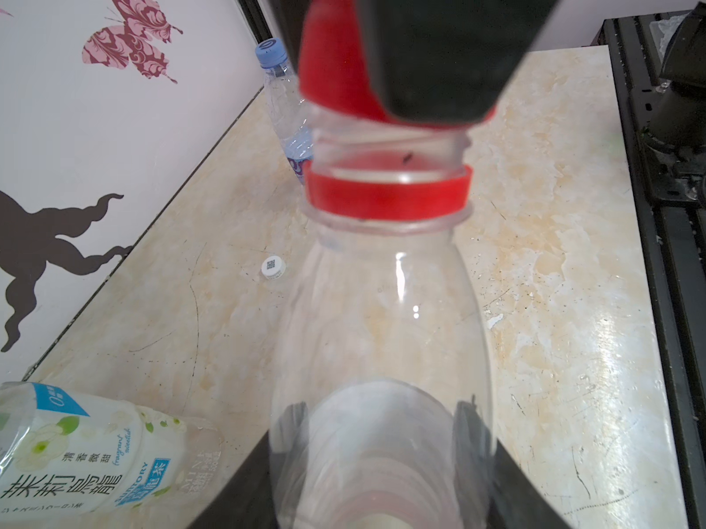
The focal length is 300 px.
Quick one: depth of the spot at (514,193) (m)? around 0.36m
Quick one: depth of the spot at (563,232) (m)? around 0.31m
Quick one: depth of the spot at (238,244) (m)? around 0.46m
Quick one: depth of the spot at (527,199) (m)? around 0.35m
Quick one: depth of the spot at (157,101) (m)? around 0.57m
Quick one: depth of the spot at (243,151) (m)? around 0.59m
